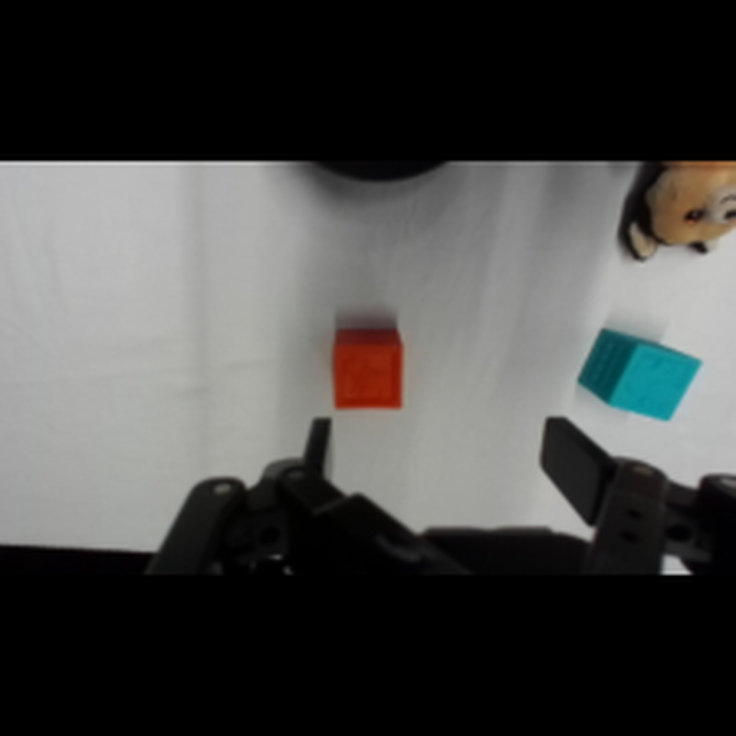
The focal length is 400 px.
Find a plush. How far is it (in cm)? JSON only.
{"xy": [691, 202], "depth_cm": 27.5}
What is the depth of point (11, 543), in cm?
44.6
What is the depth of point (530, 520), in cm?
43.1
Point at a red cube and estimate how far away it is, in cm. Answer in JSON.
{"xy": [369, 363], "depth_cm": 31.1}
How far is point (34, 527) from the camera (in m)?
0.439
